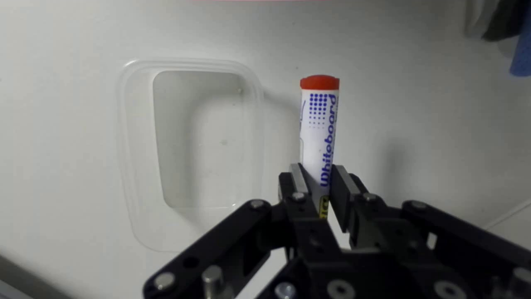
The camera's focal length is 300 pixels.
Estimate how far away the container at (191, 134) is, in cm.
28.5
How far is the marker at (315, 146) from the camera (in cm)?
16.4
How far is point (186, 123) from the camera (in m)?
0.282
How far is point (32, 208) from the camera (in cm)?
29.8
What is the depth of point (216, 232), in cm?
10.6
